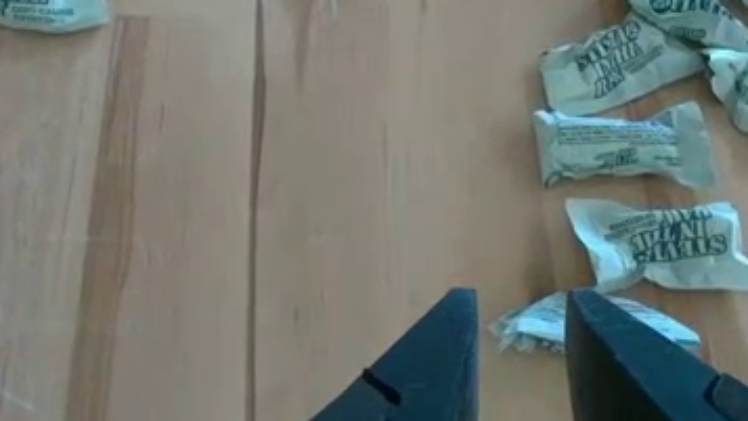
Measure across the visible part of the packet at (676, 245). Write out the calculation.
Actual size ≈ 4.8 cm
Endpoints: (583, 245), (740, 245)
Size in pixels = 740 - 583 = 157 px
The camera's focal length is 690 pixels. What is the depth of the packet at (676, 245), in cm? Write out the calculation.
Distance = focal length * actual size / size in pixels = 690 * 4.8 / 157 = 21.1 cm
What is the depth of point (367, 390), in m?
0.07
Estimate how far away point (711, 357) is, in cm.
19.9
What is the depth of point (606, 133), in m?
0.21
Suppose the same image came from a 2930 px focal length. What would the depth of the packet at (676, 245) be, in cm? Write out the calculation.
Distance = focal length * actual size / size in pixels = 2930 * 4.8 / 157 = 89.6 cm
